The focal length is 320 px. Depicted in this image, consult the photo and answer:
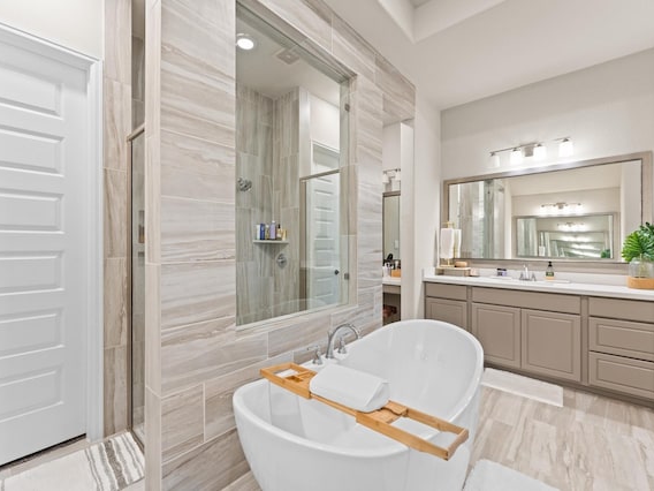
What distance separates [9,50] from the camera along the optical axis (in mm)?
1670

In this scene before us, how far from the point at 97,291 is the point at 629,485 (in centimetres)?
305

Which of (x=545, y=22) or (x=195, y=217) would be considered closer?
(x=195, y=217)

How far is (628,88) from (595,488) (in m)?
3.04

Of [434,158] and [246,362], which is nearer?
[246,362]

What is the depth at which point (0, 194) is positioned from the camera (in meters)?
1.64

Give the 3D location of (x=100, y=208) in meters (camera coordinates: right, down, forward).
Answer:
(-1.38, -0.23, 1.92)

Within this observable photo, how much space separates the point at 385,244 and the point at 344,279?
5.37ft

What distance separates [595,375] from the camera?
101 inches

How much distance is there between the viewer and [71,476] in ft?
5.30

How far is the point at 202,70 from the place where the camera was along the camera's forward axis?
1355mm

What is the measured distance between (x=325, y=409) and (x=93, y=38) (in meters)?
2.50

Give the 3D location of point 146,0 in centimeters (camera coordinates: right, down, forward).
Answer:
(-76, -103, 134)

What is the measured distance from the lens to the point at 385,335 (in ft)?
7.08

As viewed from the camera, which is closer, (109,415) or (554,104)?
(109,415)

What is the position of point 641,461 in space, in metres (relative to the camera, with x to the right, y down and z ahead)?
(1.74, 1.19, 1.83)

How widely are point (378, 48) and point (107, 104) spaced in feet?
6.58

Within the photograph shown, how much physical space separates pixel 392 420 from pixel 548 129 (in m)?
3.28

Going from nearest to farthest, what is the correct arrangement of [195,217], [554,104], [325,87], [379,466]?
[379,466] → [195,217] → [325,87] → [554,104]

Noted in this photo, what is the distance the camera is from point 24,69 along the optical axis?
1716mm

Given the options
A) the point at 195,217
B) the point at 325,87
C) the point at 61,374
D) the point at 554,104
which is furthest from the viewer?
the point at 554,104

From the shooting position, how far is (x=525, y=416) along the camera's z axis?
7.51ft

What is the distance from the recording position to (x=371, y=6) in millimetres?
2141
